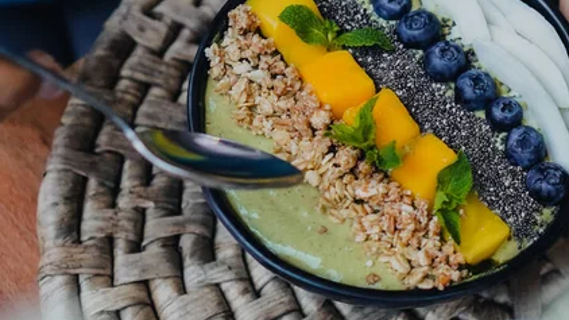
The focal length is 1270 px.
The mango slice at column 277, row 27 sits 47.1 cm from the camera.
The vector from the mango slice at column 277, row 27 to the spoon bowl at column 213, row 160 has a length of 6.5 cm.
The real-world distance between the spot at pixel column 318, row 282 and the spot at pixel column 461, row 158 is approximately 6.8 cm.
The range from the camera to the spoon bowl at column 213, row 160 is 43.1 cm.
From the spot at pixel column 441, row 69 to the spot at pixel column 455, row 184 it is 4.7 cm.
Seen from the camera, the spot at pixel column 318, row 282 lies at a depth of 43.1 cm.
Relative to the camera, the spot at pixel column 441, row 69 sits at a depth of 46.8 cm.
